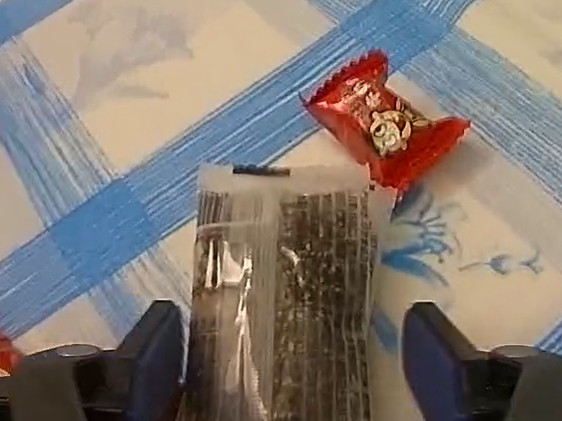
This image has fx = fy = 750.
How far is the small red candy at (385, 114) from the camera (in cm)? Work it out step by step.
Actual size ~ 3.6 cm
Opposite edges: (342, 68), (433, 164)
Apparent size = sqrt((433 - 342)**2 + (164 - 68)**2) = 132 px
Distance from the camera = focal length * actual size / apparent size = 750 * 3.6 / 132 = 20.5 cm
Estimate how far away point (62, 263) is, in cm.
20.2
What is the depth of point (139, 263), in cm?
19.7
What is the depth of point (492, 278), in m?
0.173
